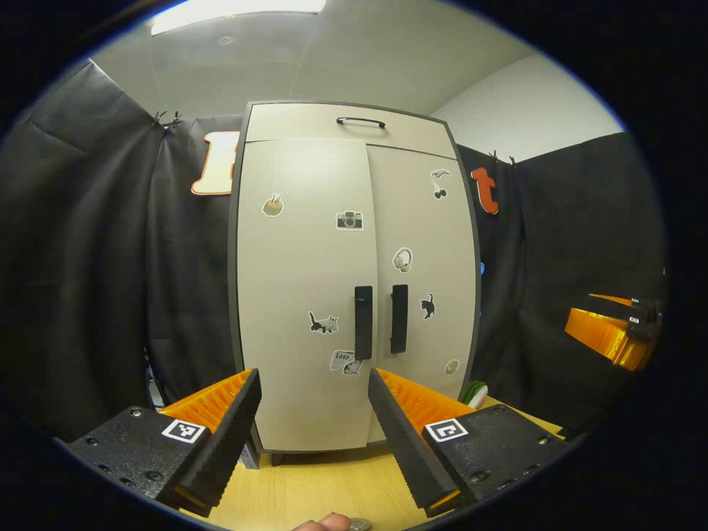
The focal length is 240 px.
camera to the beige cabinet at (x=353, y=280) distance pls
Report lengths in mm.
398 mm
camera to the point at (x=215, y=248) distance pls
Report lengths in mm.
661 mm
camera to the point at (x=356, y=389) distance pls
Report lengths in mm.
388 mm
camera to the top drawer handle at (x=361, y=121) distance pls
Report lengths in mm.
447 mm
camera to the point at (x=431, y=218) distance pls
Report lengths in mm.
443 mm
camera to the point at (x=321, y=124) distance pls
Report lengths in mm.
428 mm
